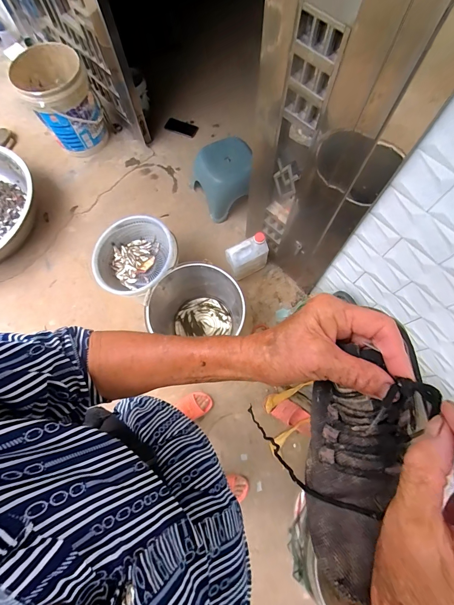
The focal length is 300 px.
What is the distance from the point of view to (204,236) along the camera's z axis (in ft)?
4.581

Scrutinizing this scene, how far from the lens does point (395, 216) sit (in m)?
0.673

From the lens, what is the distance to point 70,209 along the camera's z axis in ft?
4.685

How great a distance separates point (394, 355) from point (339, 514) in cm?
11.6

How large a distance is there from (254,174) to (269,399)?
0.899 m

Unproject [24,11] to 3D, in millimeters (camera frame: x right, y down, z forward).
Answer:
(-935, -1346, 1377)

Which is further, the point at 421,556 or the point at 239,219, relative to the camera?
the point at 239,219

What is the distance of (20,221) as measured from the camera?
1329 mm

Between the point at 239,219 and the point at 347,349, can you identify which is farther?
the point at 239,219

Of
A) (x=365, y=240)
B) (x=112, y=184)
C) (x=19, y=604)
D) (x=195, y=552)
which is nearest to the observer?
(x=19, y=604)

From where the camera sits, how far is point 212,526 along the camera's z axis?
12.08 inches

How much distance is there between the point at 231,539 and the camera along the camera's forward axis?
0.321m

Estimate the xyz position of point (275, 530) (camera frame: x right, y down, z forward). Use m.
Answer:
(0.165, 0.782, 1.020)

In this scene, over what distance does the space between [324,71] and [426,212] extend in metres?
0.344

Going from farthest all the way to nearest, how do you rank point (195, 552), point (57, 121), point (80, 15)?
point (57, 121)
point (80, 15)
point (195, 552)

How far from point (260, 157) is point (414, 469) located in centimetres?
121.0

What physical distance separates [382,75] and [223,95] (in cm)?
126.9

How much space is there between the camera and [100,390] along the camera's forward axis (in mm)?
285

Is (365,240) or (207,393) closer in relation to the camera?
(365,240)

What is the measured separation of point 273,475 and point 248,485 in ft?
0.316

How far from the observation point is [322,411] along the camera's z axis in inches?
9.40

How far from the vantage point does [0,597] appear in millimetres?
119

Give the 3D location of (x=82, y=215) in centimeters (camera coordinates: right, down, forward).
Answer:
(-68.4, -41.2, 140.6)
